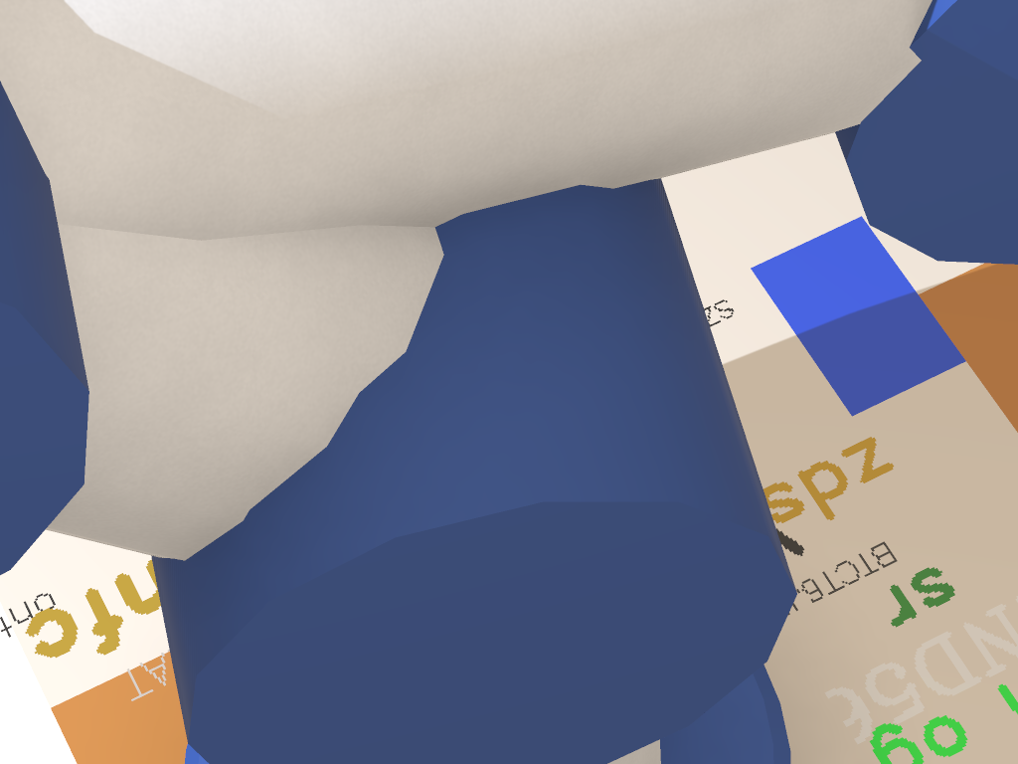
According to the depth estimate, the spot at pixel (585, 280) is 492 mm from the camera.
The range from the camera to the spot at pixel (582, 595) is 490 mm.
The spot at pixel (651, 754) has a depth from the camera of 638 mm.
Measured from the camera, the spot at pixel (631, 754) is 618 mm away.
